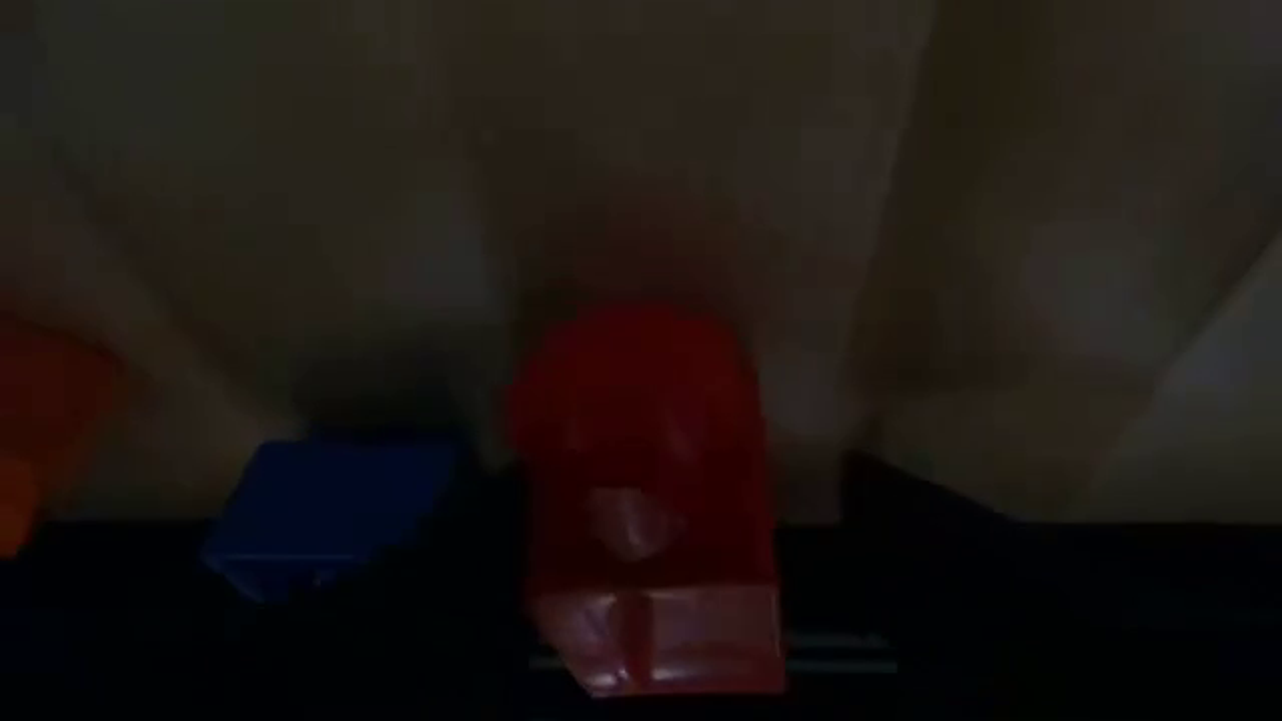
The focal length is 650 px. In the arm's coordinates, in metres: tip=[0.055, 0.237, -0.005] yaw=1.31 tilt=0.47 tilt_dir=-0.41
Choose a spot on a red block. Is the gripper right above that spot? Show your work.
Red block: pixel (642, 499)
Going straight down, the gripper lands at: (709, 475)
Error right in the picture ≈ -0.009 m
Error up in the picture ≈ 0.031 m, after correcting for the viewing angle (in raw pixels, the point is below the landing spot)
Picture right, in the arm's axes = (cos(yaw), sin(yaw)) = (cos(1.31), sin(1.31)) = (0.258, 0.966)
Picture up, in the arm's axes = (-sin(yaw), cos(yaw)) = (-0.966, 0.258)
Move = error right × picture right + error up × picture up = -0.009 × (0.258, 0.966) + 0.031 × (-0.966, 0.258) = (-0.032, -0.001) m
Target = tip + move = (0.055, 0.237) + (-0.032, -0.001) = (0.023, 0.236) m
Distance to move = √((-0.032)² + (-0.001)²) = 0.032 m
Lined up (within 0.02 m)? 0.032 ≥ 0.02, so no
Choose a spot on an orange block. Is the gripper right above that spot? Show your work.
Orange block: pixel (41, 433)
Going straight down, the gripper lands at: (709, 475)
Error right in the picture ≈ -0.090 m
Error up in the picture ≈ 0.024 m
Picture right, in the arm's axes = (cos(yaw), sin(yaw)) = (cos(1.31), sin(1.31)) = (0.258, 0.966)
Picture up, in the arm's axes = (-sin(yaw), cos(yaw)) = (-0.966, 0.258)
Move = error right × picture right + error up × picture up = -0.090 × (0.258, 0.966) + 0.024 × (-0.966, 0.258) = (-0.046, -0.081) m
Target = tip + move = (0.055, 0.237) + (-0.046, -0.081) = (0.009, 0.156) m
Distance to move = √((-0.046)² + (-0.081)²) = 0.093 m
Lined up (within 0.02 m)? 0.093 ≥ 0.02, so no
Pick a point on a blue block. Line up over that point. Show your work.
Blue block: pixel (329, 509)
Going straight down, the gripper lands at: (709, 475)
Error right in the picture ≈ -0.052 m
Error up in the picture ≈ 0.014 m, after correcting for the viewing angle (in raw pixels, the point is below the landing spot)
Picture right, in the arm's axes = (cos(yaw), sin(yaw)) = (cos(1.31), sin(1.31)) = (0.258, 0.966)
Picture up, in the arm's axes = (-sin(yaw), cos(yaw)) = (-0.966, 0.258)
Move = error right × picture right + error up × picture up = -0.052 × (0.258, 0.966) + 0.014 × (-0.966, 0.258) = (-0.027, -0.047) m
Target = tip + move = (0.055, 0.237) + (-0.027, -0.047) = (0.028, 0.190) m
Distance to move = √((-0.027)² + (-0.047)²) = 0.054 m
Already lined up (within 0.02 m)? 0.054 ≥ 0.02, so no
